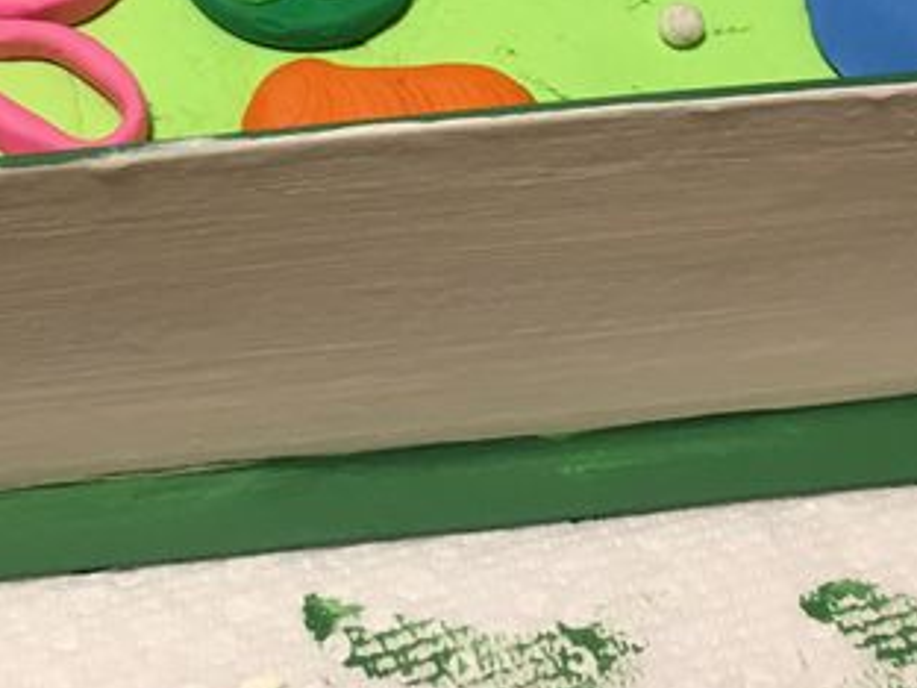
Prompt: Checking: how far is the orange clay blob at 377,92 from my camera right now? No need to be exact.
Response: Around 46 centimeters.

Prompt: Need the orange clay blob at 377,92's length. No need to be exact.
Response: Around 4 centimeters.

